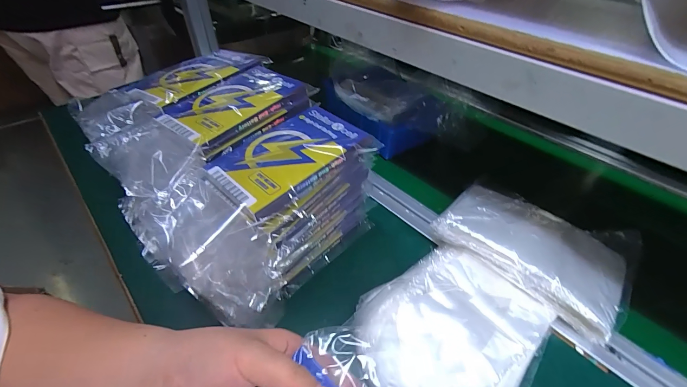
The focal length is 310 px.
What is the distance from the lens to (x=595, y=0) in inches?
15.12

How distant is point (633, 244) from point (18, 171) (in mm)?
2276

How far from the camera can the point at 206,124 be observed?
0.284 meters

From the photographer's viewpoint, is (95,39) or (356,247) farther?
(95,39)

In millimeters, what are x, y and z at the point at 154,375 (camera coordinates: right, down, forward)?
(-119, 114, 197)

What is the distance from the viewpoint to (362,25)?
358mm

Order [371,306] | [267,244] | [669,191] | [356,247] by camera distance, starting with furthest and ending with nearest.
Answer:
[669,191]
[356,247]
[371,306]
[267,244]

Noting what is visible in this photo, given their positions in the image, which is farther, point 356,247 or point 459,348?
point 356,247

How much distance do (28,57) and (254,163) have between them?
0.990m

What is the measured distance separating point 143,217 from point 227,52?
0.214 metres

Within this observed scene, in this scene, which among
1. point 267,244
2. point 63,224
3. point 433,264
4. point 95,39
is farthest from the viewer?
point 63,224

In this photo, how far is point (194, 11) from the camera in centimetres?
69.8

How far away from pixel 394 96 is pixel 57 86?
3.269 ft

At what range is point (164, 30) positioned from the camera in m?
0.980

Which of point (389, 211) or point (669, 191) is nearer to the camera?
point (389, 211)

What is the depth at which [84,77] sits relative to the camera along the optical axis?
0.841 meters

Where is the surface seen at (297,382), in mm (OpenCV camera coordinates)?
(-27, 111, 184)

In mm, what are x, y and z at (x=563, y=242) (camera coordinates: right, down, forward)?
(238, 53, 340)

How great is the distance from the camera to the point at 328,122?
30.4 cm

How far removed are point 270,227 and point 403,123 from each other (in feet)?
0.896

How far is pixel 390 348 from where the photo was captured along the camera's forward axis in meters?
0.272

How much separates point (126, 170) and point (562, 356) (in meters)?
0.434

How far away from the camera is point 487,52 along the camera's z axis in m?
0.266
